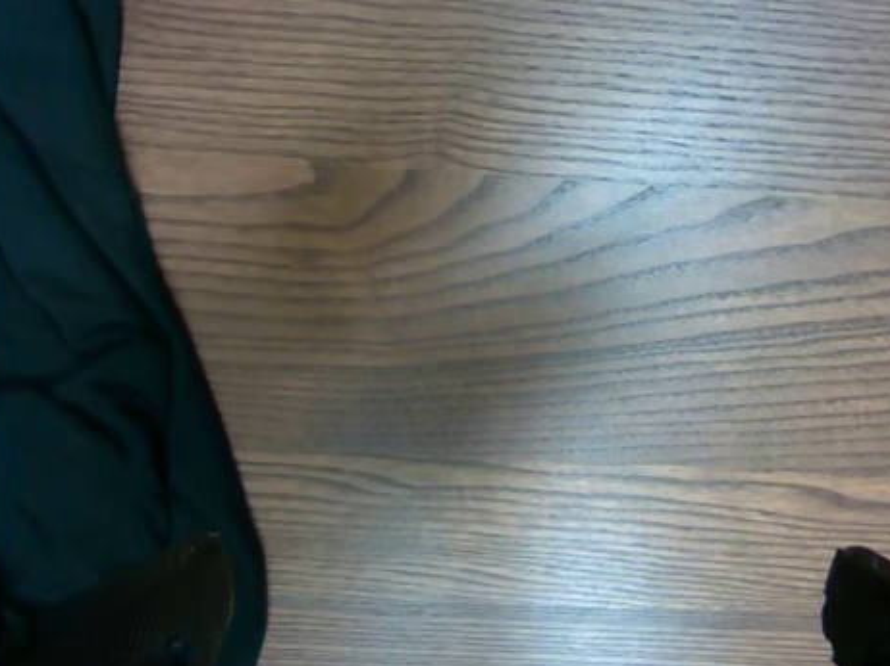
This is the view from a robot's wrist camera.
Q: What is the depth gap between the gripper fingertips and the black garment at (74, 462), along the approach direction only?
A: Approximately 136 mm.
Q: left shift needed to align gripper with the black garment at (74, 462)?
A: Yes.
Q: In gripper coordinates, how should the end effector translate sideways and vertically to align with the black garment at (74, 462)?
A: 187 mm to the left, 81 mm down.
